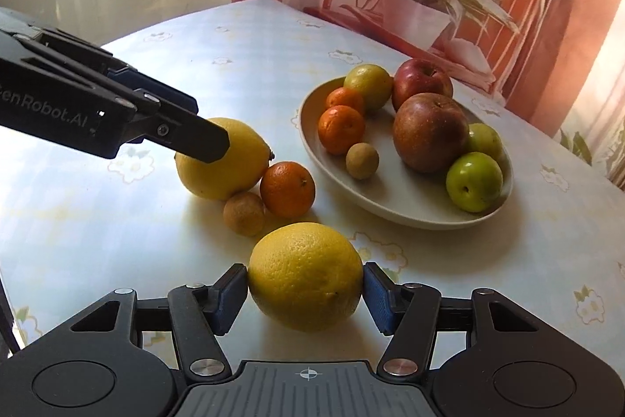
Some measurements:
With depth measured from the camera, does `depth(the small brown kiwi-like fruit located at x=243, y=215) > depth(the yellow lemon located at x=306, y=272)` hold?
Answer:
Yes
In a depth image where larger numbers mean farther from the camera, which would have the larger value, the yellow lemon or the small brown kiwi-like fruit located at x=243, y=215?
Answer:
The small brown kiwi-like fruit
